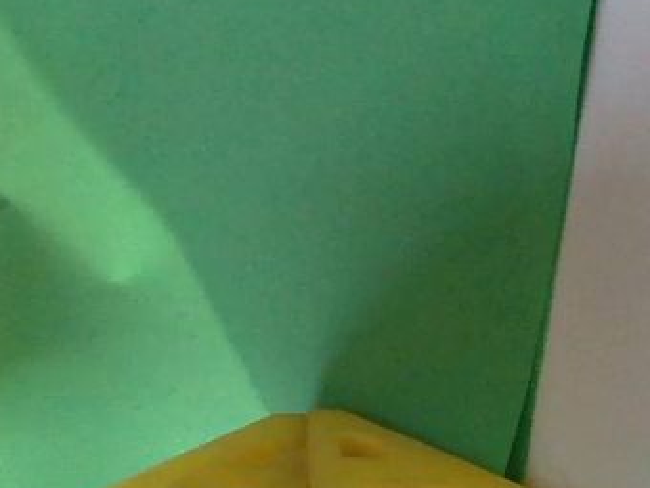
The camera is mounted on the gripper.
Say how far the spot at pixel (524, 230) is from the spot at pixel (197, 152). (Unit: mm) Number only. Answer: 46
Quick sanity check: the spot at pixel (360, 22) more than 30 mm out from the camera? Answer: Yep.
Tell me the distance from the camera to the spot at pixel (429, 169). (Unit: mm) Number only. Answer: 76
Which of the spot at pixel (197, 152) or the spot at pixel (547, 0) is the shorter distance from the camera? Answer: spot at pixel (547, 0)
